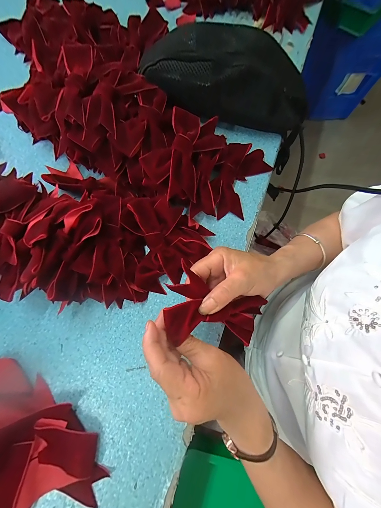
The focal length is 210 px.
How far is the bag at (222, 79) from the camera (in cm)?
33.4
